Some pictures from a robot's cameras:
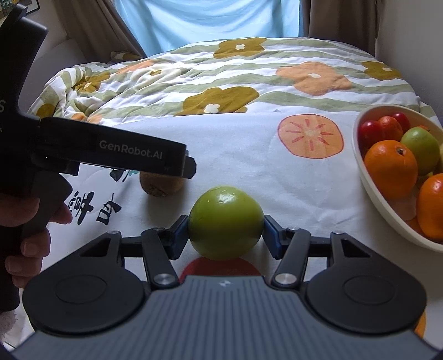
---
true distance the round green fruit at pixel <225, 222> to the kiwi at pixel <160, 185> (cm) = 9.4
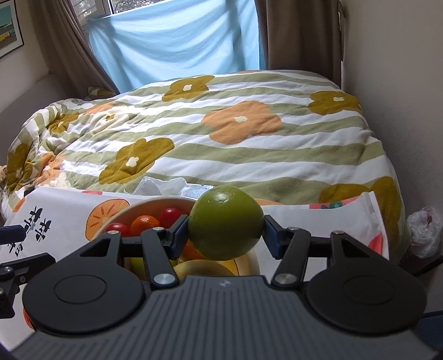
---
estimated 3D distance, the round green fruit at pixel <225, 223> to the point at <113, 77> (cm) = 177.6
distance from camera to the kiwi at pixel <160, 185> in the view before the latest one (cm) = 18.4
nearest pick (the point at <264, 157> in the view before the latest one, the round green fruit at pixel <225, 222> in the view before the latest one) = round green fruit at pixel <225, 222> in the view before the latest one
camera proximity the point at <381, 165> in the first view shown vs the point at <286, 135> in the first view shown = point at <381, 165> in the first view shown
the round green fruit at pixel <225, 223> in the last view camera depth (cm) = 11.3
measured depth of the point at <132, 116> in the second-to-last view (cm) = 70.6
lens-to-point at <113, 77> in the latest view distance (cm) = 140.5
